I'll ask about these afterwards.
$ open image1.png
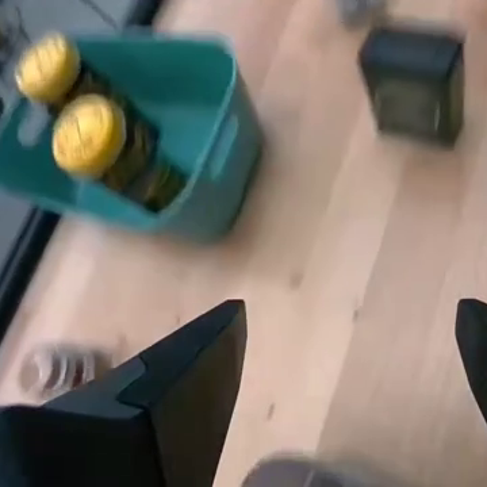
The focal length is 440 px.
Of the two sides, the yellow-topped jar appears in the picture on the left.
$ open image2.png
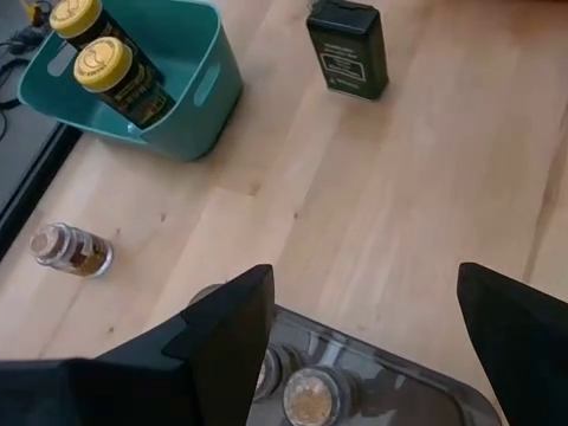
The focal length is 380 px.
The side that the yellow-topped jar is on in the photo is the left.
